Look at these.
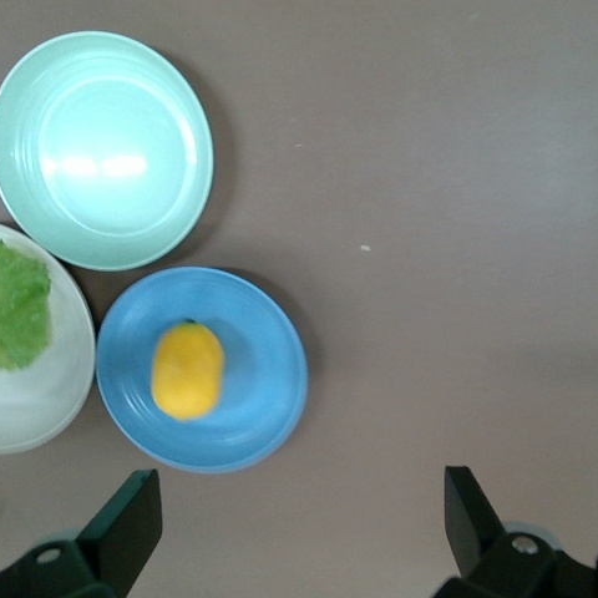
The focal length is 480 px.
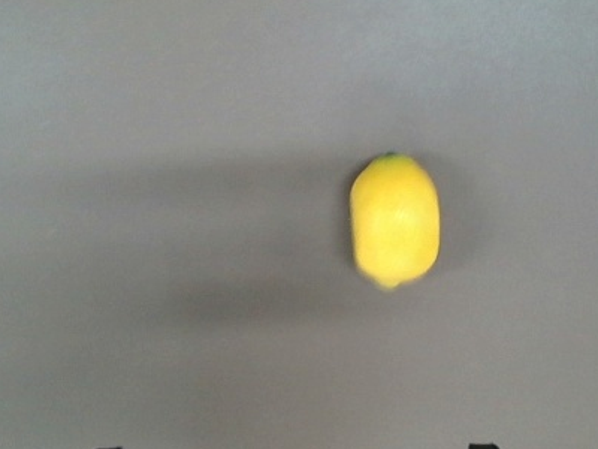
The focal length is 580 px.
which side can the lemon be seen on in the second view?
Right.

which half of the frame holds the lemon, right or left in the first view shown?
Left.

